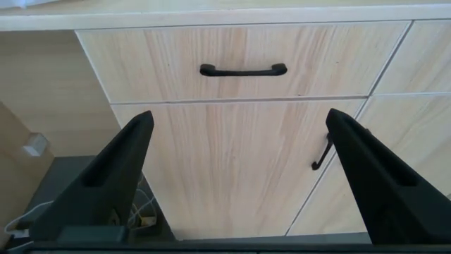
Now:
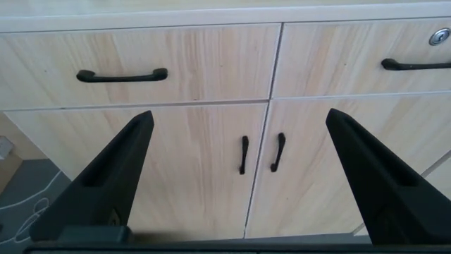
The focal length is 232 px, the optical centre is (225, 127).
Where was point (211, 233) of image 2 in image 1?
[255, 230]
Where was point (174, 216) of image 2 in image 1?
[227, 212]
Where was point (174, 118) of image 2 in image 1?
[270, 113]
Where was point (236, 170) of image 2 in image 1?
[309, 165]
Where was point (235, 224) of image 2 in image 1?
[283, 220]
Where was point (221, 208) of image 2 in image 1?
[276, 205]
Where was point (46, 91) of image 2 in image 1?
[162, 85]
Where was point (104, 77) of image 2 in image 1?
[224, 71]
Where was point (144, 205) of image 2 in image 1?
[203, 201]
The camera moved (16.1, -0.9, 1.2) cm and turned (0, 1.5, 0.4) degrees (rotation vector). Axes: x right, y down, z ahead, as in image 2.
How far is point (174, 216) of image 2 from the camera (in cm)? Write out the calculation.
Match in image 1: (227, 212)
Lens distortion: small
With the camera's turn undone = (227, 212) rotated by (0, -1.5, -0.4) degrees = (222, 212)
Shift in x = 222 - 174 = 48 px
Pixels from centre = 222 - 225 = -3 px
Depth = (focal length * move right - pixels from centre * move ahead) / shift = (232 * 16.1 - (-3) * 1.2) / 48 = (3735.2 - (-3.6)) / 48 = 3738.8 / 48 = 77.9 cm
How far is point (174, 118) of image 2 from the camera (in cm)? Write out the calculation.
Match in image 1: (270, 113)
Lens distortion: small
With the camera's turn undone = (270, 113) rotated by (0, -1.5, -0.4) degrees = (264, 113)
Shift in x = 264 - 174 = 90 px
Pixels from centre = 264 - 225 = 39 px
Depth = (focal length * move right - pixels from centre * move ahead) / shift = (232 * 16.1 - 39 * 1.2) / 90 = (3735.2 - 46.8) / 90 = 3688.4 / 90 = 41.0 cm
